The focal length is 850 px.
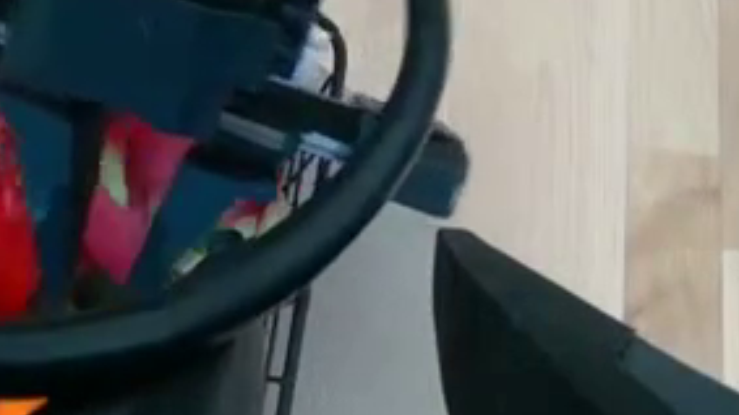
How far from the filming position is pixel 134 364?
0.224 ft

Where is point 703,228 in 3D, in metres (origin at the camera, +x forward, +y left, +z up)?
(0.455, -0.166, -0.009)

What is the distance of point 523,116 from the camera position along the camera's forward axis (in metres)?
0.460

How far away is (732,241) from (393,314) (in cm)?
17.5

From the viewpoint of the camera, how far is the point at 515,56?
1.534 ft

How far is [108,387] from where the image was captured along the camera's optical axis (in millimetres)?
66

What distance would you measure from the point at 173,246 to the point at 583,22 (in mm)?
298

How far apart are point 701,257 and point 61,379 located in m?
0.428

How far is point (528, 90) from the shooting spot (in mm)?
464

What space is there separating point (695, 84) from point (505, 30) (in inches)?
4.08

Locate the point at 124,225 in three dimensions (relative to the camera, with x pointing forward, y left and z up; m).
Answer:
(0.312, 0.093, -0.007)

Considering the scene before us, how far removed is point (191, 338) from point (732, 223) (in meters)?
0.430

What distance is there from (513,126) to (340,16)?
11.0 centimetres

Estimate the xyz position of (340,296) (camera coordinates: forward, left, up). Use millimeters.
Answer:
(428, 16, -43)

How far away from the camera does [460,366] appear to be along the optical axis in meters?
0.094

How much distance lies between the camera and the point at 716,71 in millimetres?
475

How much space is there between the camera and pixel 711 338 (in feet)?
1.451

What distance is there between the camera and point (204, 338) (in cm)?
7.4
